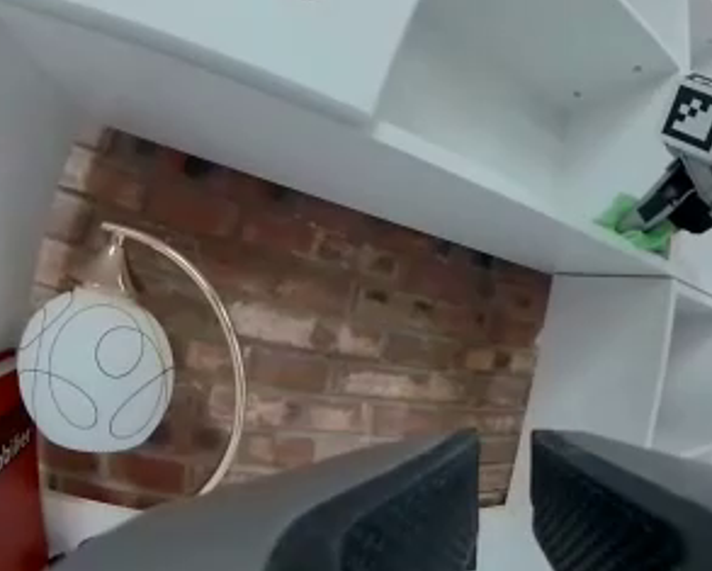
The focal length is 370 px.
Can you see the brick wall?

Yep

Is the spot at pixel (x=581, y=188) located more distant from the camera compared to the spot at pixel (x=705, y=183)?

Yep

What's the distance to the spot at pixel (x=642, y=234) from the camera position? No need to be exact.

About 312 millimetres

